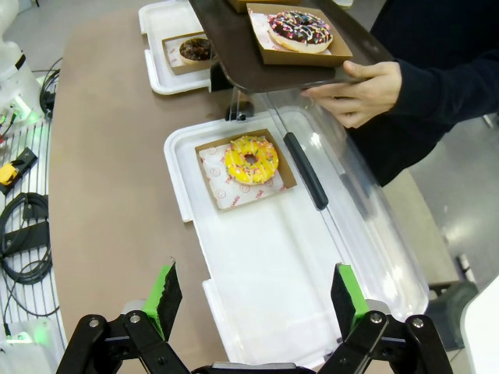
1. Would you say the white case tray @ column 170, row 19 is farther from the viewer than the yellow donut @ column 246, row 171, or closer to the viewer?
farther
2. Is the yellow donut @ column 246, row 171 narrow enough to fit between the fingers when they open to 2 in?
no
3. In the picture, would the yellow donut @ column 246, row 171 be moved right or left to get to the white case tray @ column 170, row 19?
left
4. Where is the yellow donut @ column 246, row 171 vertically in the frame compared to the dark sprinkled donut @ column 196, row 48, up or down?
down
